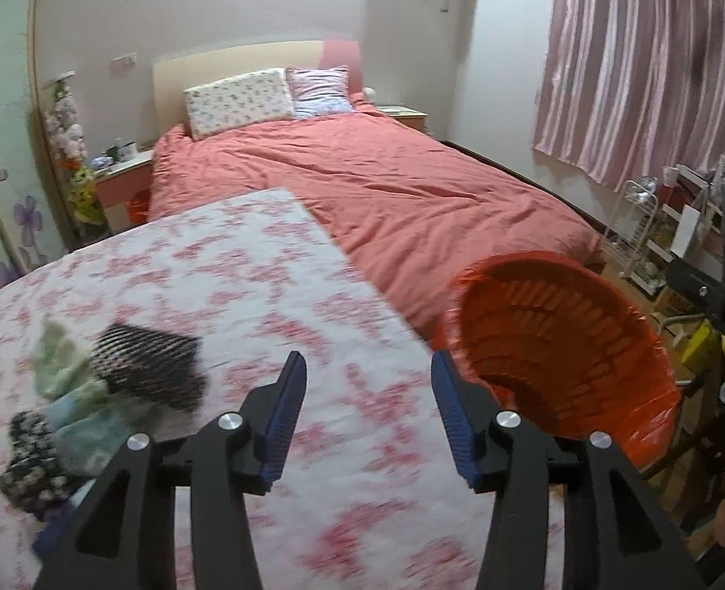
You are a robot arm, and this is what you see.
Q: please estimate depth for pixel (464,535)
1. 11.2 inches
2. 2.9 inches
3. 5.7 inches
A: 3
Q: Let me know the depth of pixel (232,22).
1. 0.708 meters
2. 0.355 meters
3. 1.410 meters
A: 3
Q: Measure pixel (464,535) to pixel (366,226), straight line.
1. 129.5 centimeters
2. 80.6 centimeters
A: 2
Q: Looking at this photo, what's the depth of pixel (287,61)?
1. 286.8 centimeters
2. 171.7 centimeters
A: 2
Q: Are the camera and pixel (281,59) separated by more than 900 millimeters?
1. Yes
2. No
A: 1
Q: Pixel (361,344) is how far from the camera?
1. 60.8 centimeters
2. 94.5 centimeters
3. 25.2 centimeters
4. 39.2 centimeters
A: 3
